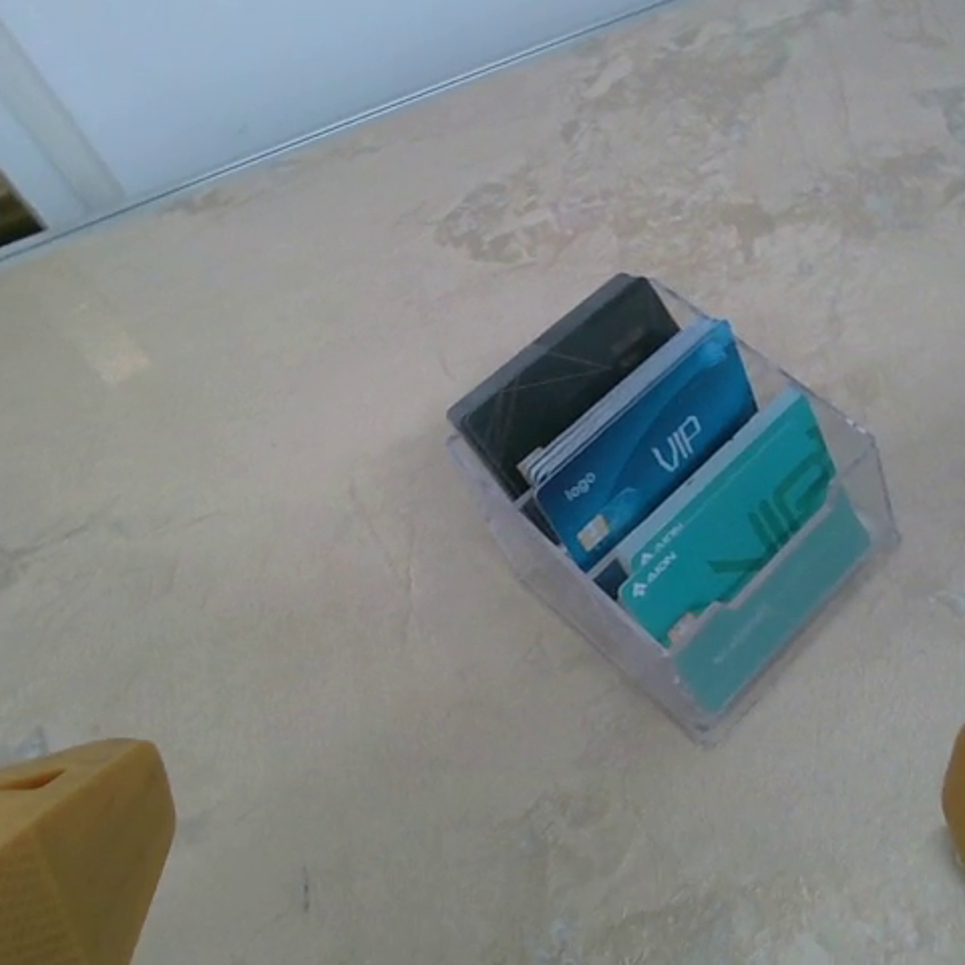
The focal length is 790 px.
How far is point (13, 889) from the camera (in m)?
0.07
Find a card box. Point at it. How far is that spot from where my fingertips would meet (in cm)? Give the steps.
Where the fingertips would meet: pixel (549, 763), depth ≈ 9.4 cm
Card box: pixel (871, 505), depth ≈ 26.4 cm
Ahead = object depth - fingertip depth = 26.4 - 9.4 = 17.0 cm
Right of the fingertips ≈ 11.0 cm
Down from the fingertips ≈ -2.5 cm
Distance = √(ahead² + right² + down²) = √(17.0² + 11.0² + (-2.5)²) = 20.4 cm
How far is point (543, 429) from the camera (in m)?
0.27
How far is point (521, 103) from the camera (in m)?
0.50
